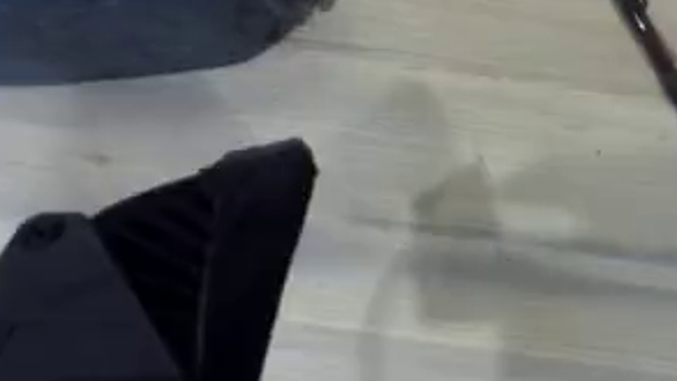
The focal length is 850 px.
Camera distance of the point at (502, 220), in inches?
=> That's 17.8 in.
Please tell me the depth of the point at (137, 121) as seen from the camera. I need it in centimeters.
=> Close to 48.1 cm.
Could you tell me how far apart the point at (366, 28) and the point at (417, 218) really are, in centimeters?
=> Somewhere around 10.7 cm.
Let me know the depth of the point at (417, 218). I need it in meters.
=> Approximately 0.459 m.
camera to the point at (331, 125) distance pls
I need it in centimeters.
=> Somewhere near 46.6 cm.
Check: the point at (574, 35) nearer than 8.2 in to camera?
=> No.
